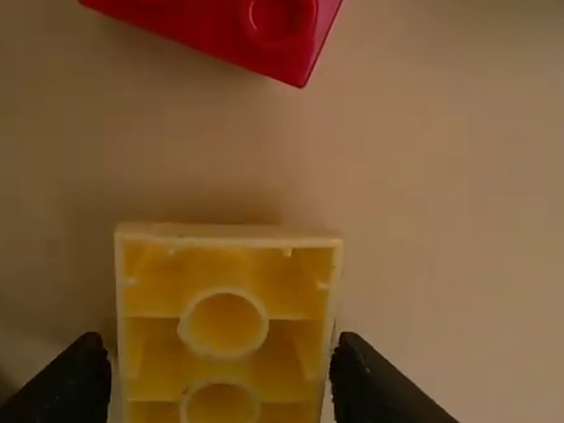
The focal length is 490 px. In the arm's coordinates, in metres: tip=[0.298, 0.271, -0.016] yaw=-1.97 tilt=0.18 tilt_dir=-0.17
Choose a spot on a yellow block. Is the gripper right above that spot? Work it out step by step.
Yellow block: at (223, 359)
Spot straight below the gripper: (217, 360)
Offset right in the image ≈ 0.002 m
Offset up in the image ≈ 0.008 m
Image right, in the arm's axes = (cos(yaw), sin(yaw)) = (cos(-1.97), sin(-1.97)) = (-0.389, -0.921)
Image up, in the arm's axes = (-sin(yaw), cos(yaw)) = (0.921, -0.389)
Move = offset right · image right + offset up · image up = 0.002 · (-0.389, -0.921) + 0.008 · (0.921, -0.389) = (0.007, -0.005) m
Target = tip + move = (0.298, 0.271) + (0.007, -0.005) = (0.305, 0.266) m
Length of the move = √(0.007² + (-0.005)²) = 0.009 m
Lined up (within 0.02 m)? 0.009 < 0.02, so yes
